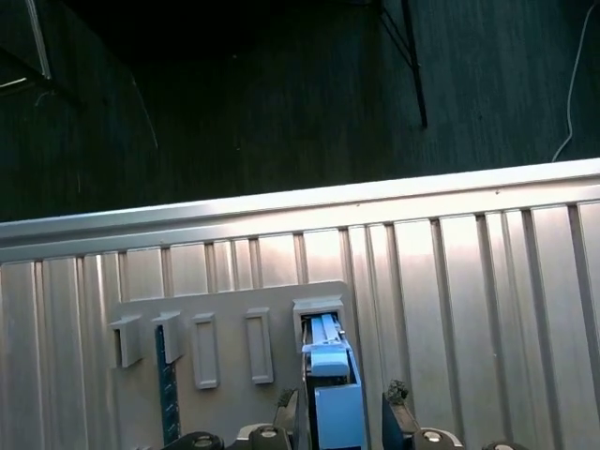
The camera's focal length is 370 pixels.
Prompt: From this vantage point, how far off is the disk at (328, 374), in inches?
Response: The camera is separated from the disk at (328, 374) by 6.3 inches.

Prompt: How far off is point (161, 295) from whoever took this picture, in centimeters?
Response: The estimated depth of point (161, 295) from the camera is 32.3 centimeters.

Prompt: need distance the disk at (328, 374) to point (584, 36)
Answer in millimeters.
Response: The vector from the disk at (328, 374) to point (584, 36) has a length of 1458 millimeters.

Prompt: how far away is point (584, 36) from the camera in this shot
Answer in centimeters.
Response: Looking through the camera, point (584, 36) is about 113.3 centimeters away.

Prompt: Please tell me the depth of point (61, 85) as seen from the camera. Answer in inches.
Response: Seen from the camera, point (61, 85) lies at a depth of 46.7 inches.

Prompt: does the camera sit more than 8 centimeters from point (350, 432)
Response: Yes.

